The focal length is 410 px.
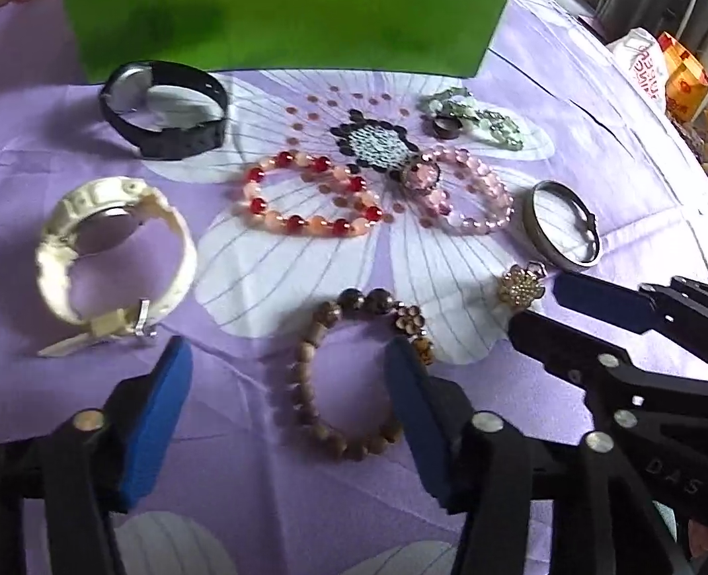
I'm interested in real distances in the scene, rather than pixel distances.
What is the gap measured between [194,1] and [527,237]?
0.735 feet

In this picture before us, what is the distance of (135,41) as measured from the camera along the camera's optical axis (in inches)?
6.98

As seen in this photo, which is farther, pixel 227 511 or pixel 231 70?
pixel 231 70

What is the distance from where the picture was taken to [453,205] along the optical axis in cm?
20.7

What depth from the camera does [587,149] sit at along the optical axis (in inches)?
10.37

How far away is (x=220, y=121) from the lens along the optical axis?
176 millimetres

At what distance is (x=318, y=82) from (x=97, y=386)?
20.9 cm

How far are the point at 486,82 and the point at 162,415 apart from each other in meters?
0.298

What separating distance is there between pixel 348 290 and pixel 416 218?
58 millimetres

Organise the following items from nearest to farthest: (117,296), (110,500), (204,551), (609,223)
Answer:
(110,500)
(204,551)
(117,296)
(609,223)

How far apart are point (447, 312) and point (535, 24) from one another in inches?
15.43

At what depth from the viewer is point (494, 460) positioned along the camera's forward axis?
0.072m

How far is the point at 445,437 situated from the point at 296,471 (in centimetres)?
7.8

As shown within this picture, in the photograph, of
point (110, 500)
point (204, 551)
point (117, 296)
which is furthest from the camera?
point (117, 296)

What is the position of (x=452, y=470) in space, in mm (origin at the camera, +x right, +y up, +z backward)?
(21, -37, -75)

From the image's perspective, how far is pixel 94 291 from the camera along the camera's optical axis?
5.73 inches

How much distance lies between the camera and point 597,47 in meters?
0.384

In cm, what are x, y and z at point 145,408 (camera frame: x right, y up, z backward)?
(-4.6, -2.9, -8.1)

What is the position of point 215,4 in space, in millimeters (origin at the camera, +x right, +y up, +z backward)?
(-70, 153, -172)

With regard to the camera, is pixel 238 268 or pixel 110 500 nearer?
pixel 110 500

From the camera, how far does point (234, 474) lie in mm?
132

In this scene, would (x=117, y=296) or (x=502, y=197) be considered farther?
(x=502, y=197)

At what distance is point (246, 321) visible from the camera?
15.8 cm
